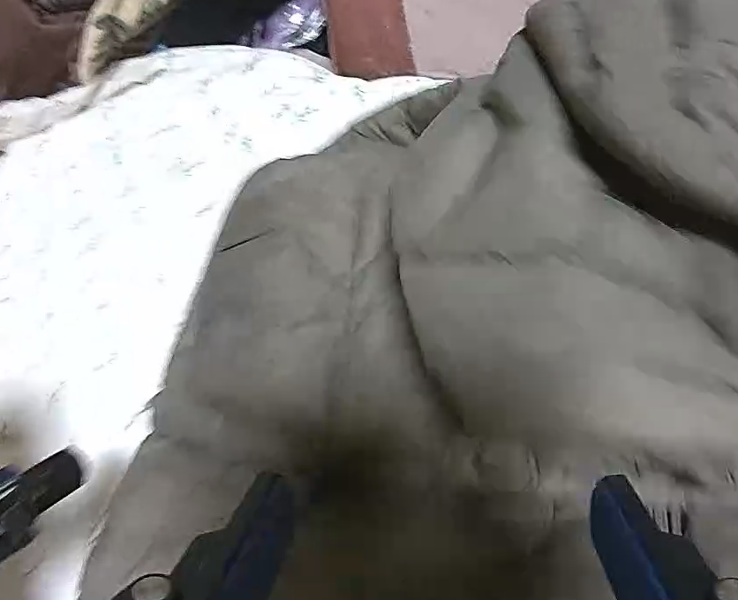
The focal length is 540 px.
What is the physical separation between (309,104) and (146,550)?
39.8 cm

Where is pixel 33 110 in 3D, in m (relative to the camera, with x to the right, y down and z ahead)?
(-0.430, -0.242, 0.562)

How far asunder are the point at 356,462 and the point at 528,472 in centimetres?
7.4

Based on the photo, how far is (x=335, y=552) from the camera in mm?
206

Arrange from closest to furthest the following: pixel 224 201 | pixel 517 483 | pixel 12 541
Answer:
1. pixel 12 541
2. pixel 517 483
3. pixel 224 201

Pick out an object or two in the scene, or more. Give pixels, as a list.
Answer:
- jacket [538,398]

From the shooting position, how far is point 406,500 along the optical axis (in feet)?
0.702

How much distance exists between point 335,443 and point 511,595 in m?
0.101

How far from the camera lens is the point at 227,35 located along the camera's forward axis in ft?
1.897

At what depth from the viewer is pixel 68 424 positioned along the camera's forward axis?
31.5 centimetres

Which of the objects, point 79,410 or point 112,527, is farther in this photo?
point 79,410

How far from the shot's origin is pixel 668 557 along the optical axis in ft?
0.240

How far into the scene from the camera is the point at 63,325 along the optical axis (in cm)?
37.8

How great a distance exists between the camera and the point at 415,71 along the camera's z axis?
1.626 feet

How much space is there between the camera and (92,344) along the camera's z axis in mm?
354

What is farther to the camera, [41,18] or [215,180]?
[41,18]

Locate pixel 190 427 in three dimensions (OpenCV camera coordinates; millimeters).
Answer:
(-91, 62, 259)

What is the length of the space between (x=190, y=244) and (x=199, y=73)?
25.5cm
